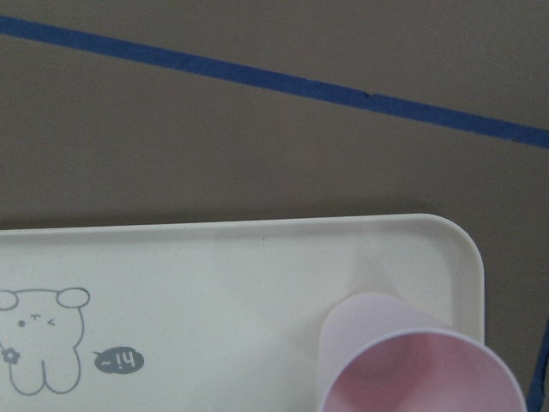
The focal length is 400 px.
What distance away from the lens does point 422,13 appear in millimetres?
215

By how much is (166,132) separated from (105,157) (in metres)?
0.04

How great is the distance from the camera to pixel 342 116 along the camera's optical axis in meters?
0.22

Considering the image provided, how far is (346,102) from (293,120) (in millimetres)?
31

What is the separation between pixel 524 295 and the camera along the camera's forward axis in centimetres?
22.5

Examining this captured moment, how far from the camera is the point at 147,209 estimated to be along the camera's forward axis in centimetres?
22.3

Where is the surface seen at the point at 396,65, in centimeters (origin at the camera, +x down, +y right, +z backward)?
(-7.8, 6.6, -21.7)

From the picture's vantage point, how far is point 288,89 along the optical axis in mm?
218

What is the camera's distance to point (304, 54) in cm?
21.7

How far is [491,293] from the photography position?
0.739ft

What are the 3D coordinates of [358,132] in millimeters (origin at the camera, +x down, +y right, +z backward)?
(-42, 46, -220)

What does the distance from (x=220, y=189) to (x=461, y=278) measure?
143 millimetres

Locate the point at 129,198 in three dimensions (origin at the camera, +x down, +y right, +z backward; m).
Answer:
(-0.005, -0.081, -0.223)

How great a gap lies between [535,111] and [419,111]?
64 mm

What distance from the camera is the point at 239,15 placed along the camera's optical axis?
216 millimetres

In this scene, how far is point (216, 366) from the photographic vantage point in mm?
228

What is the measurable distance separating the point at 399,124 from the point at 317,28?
6.8cm

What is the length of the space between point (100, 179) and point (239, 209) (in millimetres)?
79
